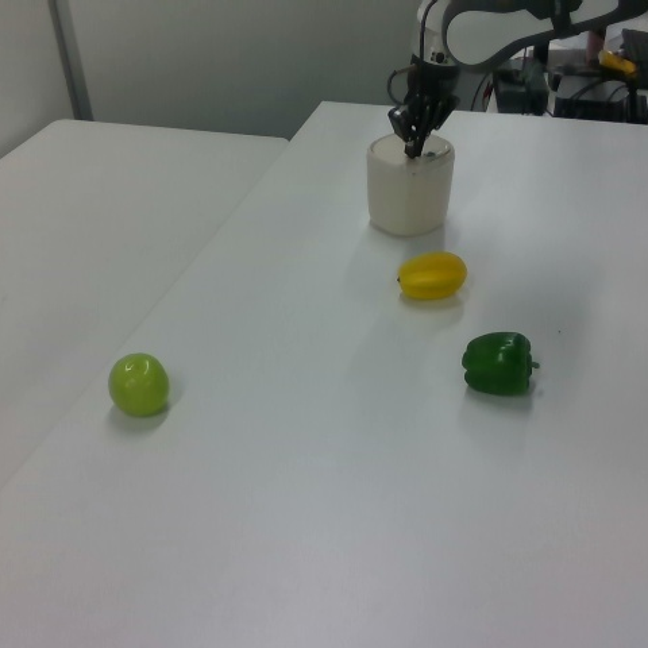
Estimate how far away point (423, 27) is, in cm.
115.7
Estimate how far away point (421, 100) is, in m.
1.246
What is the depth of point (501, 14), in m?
0.998
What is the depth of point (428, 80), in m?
1.206
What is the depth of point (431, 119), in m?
1.289
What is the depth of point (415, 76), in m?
1.218
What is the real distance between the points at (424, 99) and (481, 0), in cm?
24.4
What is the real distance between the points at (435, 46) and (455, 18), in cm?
13.0
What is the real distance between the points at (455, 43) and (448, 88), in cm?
18.2
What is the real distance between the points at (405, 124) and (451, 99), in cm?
10.0
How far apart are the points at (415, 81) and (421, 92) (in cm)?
1.9
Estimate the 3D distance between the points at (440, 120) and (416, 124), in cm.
5.2
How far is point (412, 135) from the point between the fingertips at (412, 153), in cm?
5.8
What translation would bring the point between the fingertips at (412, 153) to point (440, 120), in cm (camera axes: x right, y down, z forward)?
3.9, -4.4, -3.7
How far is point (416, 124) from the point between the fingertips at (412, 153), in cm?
7.0
